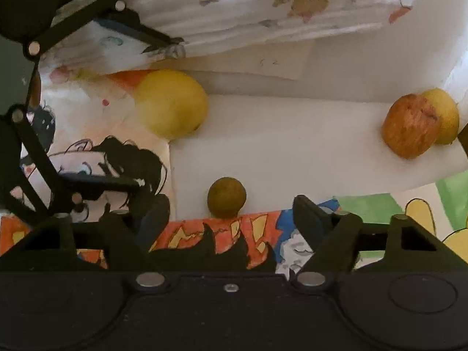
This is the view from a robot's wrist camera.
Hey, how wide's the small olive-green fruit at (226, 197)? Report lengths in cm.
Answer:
Somewhere near 2.7 centimeters.
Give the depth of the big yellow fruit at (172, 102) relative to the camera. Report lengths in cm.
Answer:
I'd estimate 19.7 centimeters.
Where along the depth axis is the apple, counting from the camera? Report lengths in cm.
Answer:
Close to 22.4 centimeters.
